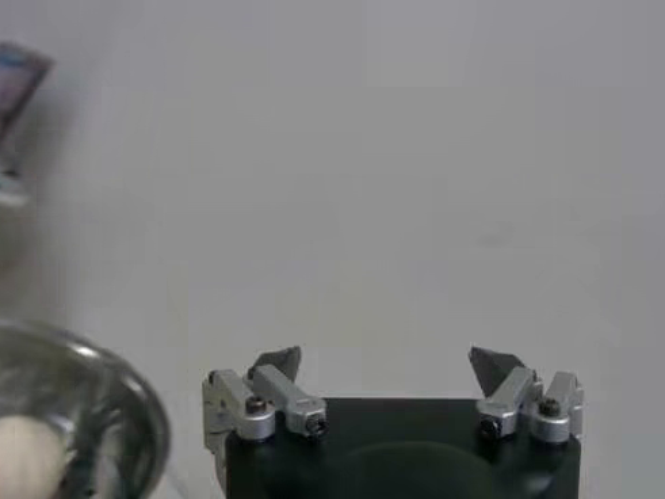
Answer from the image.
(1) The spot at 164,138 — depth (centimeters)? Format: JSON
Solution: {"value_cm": 81.9}
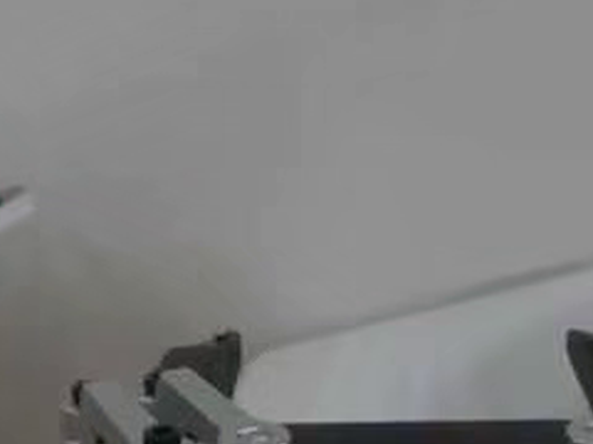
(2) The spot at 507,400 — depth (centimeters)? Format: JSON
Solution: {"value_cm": 53.1}
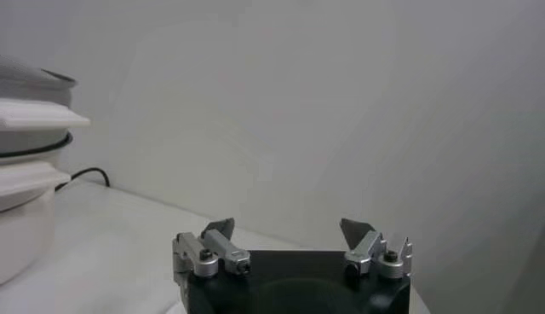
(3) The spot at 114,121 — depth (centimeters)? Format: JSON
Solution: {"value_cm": 58.6}
